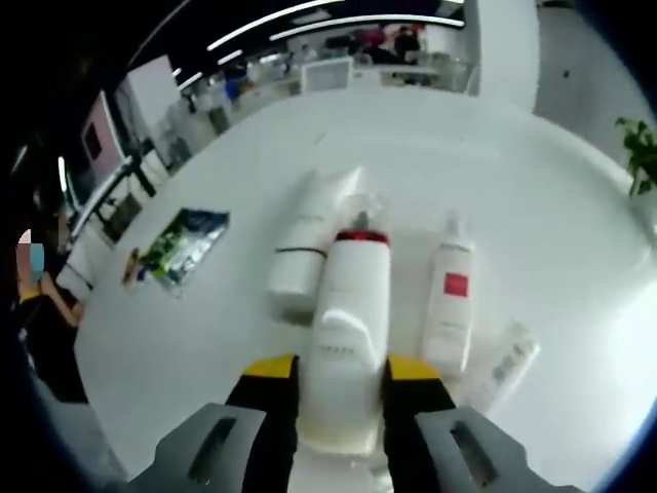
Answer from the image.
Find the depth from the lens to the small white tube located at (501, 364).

0.103 m.

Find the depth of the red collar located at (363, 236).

0.133 m.

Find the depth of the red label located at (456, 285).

0.116 m.

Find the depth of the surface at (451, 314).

0.106 m.

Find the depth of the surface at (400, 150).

0.278 m.

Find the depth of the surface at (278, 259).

0.150 m.

